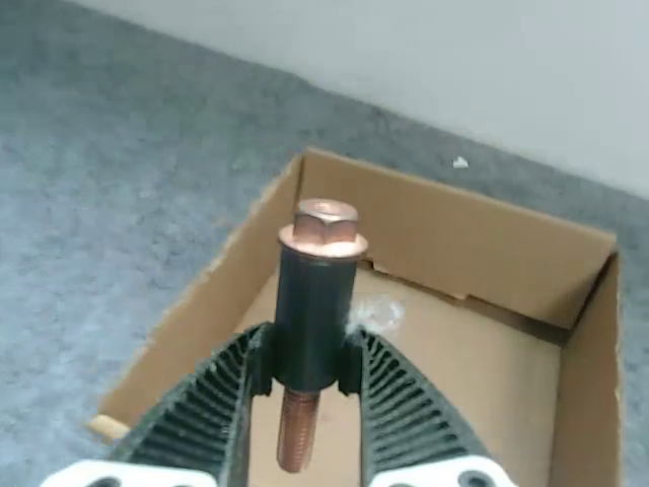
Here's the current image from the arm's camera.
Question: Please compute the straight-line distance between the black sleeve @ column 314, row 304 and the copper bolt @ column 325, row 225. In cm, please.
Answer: 1.9cm

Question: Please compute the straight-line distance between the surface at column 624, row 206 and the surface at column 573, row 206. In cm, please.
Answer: 3.4cm

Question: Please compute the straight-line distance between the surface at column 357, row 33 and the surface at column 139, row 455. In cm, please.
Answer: 32.6cm

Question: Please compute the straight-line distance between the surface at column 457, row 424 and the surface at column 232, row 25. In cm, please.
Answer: 39.1cm

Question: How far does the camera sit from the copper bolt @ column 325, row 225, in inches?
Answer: 3.9in

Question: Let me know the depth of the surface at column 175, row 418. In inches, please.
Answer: 3.3in

